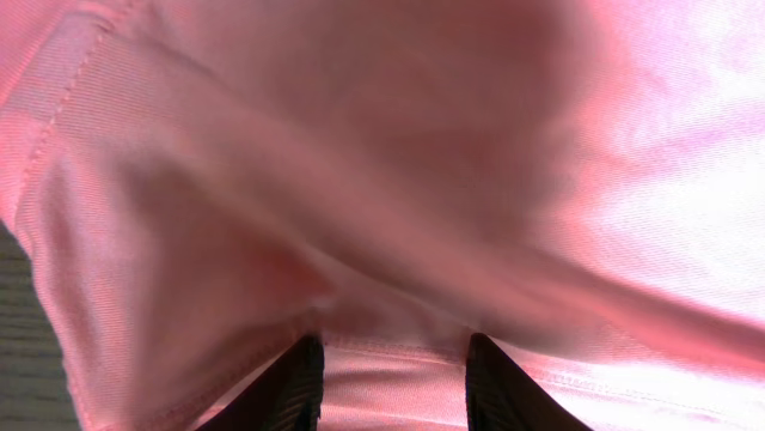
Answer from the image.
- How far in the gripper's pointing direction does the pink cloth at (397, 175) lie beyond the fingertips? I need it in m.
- Approximately 0.010 metres.
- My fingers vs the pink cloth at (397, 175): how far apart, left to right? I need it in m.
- Right: 0.003 metres.
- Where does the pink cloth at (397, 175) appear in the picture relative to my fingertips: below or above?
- Above.
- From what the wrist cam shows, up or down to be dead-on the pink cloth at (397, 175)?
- Up.
